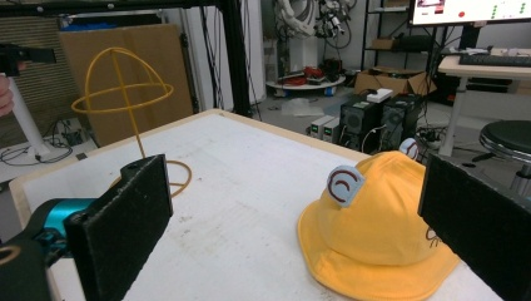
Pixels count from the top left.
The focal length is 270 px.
For the longest reach from an image edge to the hat, should the arm enter from the left or right edge?
Left
With the least rotation, the arm should get the hat off the edge of the image. Should the camera yaw left or right?
Left
